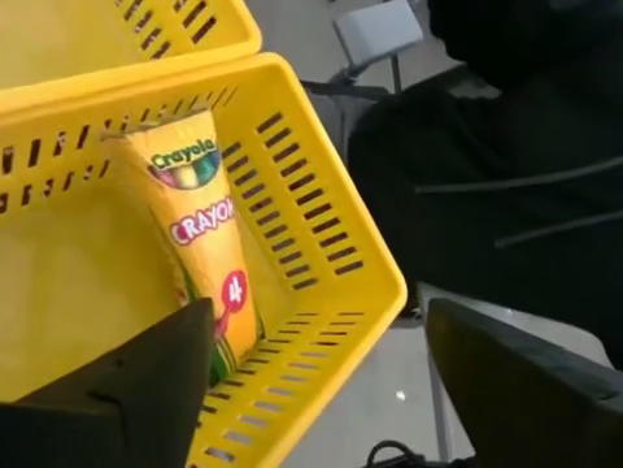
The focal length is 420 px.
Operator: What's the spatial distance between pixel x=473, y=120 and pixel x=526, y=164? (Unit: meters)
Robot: about 0.084 m
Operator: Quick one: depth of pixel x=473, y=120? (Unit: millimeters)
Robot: about 504 mm
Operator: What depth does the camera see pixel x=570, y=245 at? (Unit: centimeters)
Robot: about 44.4 cm
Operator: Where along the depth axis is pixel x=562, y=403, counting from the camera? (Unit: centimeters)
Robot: about 6.4 cm
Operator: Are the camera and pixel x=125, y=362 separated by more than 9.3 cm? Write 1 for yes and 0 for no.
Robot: 0
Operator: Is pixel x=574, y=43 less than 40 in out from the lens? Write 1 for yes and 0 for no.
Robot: 1
